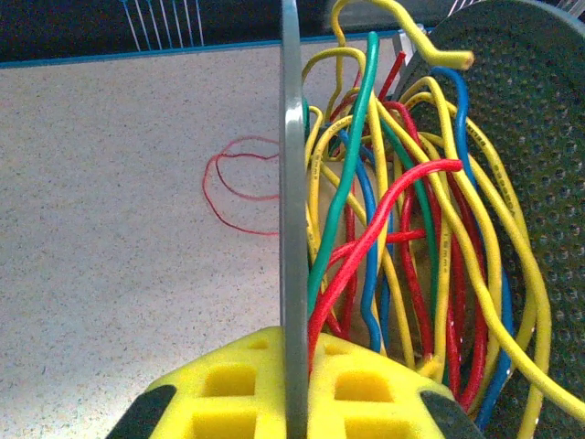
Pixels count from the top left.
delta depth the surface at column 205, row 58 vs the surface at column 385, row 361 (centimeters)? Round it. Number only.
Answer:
55
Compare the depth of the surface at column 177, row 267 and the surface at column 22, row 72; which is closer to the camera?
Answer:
surface at column 177, row 267
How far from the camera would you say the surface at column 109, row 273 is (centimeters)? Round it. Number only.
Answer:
45
